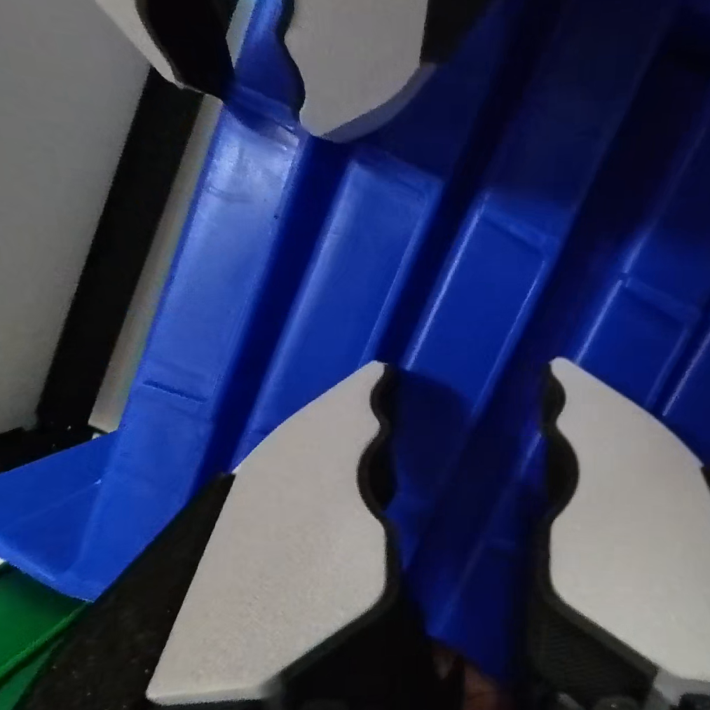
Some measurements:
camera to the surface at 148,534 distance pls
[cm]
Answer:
16.2 centimeters
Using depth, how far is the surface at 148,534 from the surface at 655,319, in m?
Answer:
0.148 meters
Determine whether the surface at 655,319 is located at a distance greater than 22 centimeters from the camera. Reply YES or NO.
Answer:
NO
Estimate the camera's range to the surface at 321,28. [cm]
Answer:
9.8 centimeters
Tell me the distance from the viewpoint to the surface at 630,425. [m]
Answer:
0.095 meters
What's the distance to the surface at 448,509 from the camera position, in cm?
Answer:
15.1 centimeters
